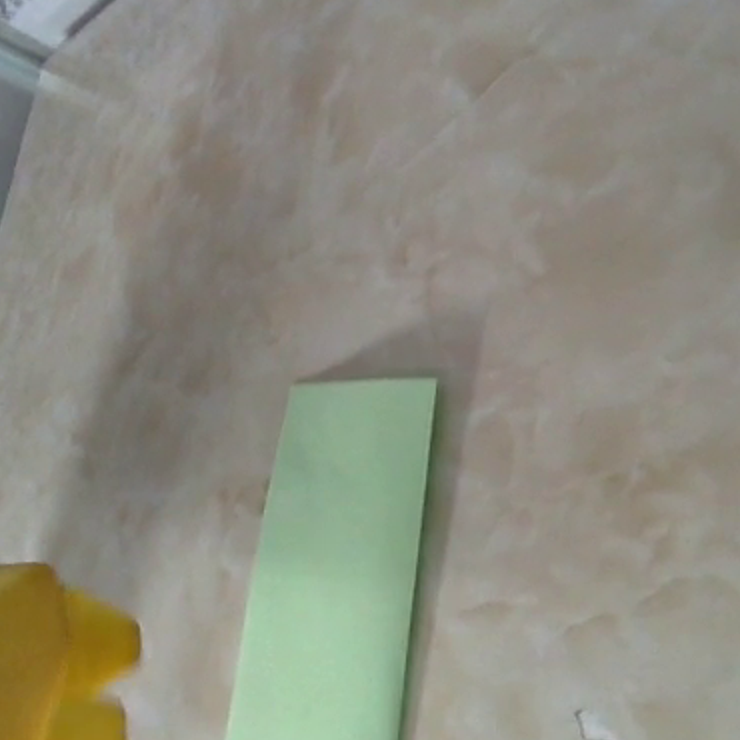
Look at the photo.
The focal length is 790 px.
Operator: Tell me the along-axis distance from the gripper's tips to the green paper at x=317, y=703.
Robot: 0.131 m more.
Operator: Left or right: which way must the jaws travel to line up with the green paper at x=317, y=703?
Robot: Left!
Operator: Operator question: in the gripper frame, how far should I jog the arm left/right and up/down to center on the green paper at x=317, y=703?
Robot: The gripper should go 0.033 m to the left and 0.189 m down.
